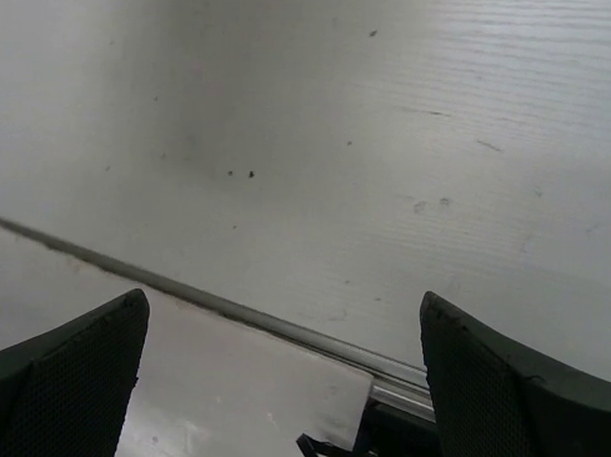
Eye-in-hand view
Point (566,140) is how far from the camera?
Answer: From where the picture was taken, point (566,140) is about 259 millimetres away.
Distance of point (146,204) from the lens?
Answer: Point (146,204) is at a depth of 378 millimetres.
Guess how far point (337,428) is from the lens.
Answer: The depth of point (337,428) is 326 millimetres.
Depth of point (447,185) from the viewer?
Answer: Point (447,185) appears at a camera distance of 287 millimetres.
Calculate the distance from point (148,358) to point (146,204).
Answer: distance from point (148,358) to point (146,204) is roughly 126 millimetres
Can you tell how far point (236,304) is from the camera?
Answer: The camera is separated from point (236,304) by 359 millimetres.
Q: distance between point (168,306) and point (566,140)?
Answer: Going straight from point (168,306) to point (566,140) covers 293 millimetres.
